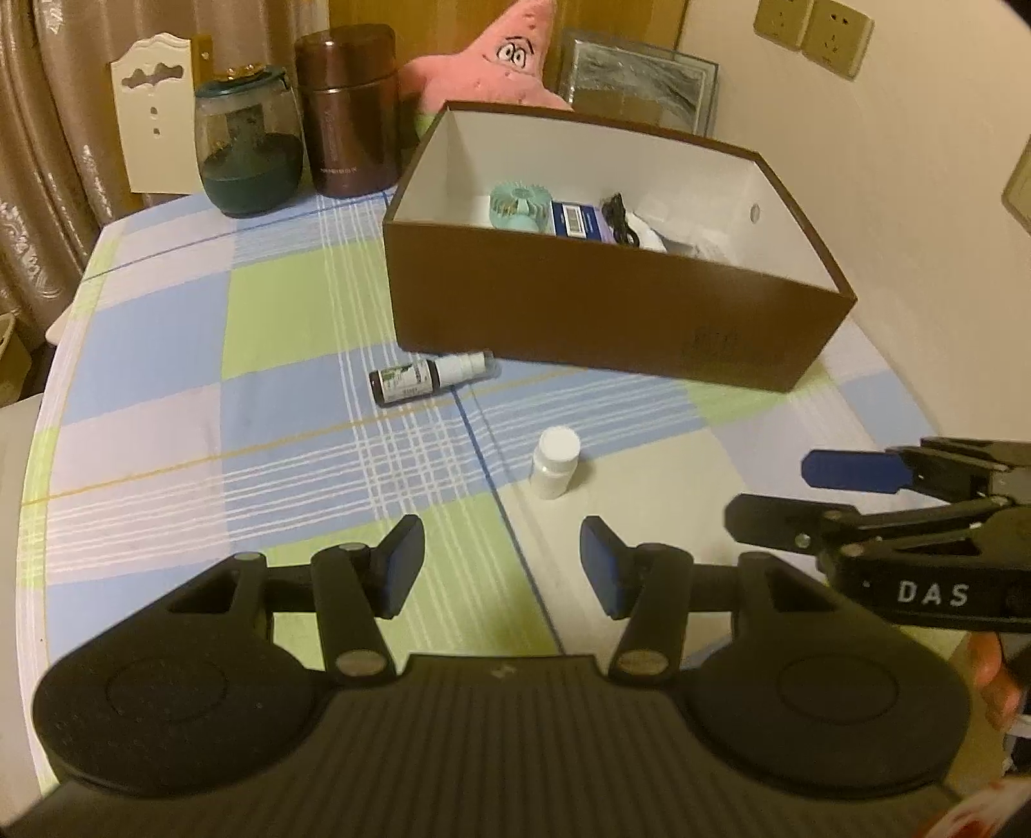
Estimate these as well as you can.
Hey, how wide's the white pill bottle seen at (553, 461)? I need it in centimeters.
~2.6 cm
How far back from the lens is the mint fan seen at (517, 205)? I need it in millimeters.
~436 mm
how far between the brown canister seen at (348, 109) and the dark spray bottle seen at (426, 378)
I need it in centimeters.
~31.7 cm
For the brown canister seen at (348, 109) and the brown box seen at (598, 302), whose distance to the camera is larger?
The brown canister
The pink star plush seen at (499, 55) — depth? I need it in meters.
~0.437 m
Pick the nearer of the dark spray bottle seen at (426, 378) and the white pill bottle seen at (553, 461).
The white pill bottle
